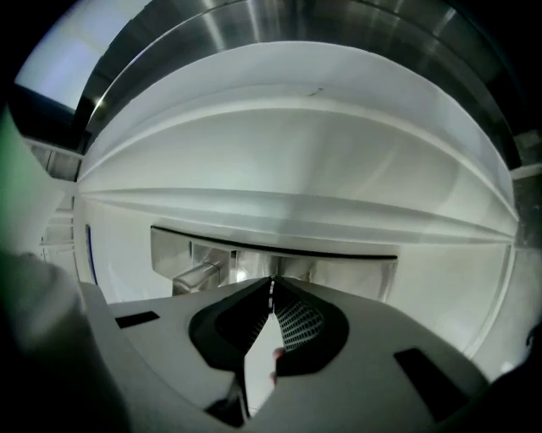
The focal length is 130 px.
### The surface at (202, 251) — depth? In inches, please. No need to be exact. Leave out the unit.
5

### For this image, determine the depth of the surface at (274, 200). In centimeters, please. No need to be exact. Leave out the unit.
9

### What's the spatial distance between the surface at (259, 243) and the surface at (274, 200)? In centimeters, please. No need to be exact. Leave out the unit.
5

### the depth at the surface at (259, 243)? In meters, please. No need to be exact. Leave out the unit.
0.13

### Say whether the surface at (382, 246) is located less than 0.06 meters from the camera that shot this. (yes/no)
no

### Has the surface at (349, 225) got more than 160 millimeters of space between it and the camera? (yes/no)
no

